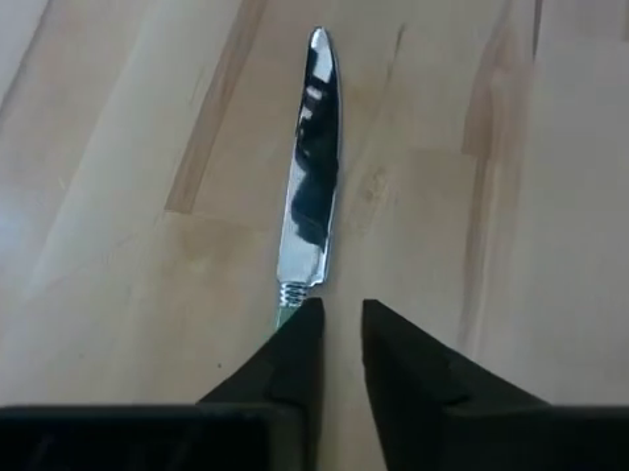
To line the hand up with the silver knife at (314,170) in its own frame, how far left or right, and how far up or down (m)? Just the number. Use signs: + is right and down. (-0.007, -0.025)
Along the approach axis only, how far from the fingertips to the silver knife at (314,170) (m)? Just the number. 0.067
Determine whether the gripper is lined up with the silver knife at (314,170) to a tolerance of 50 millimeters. Yes.
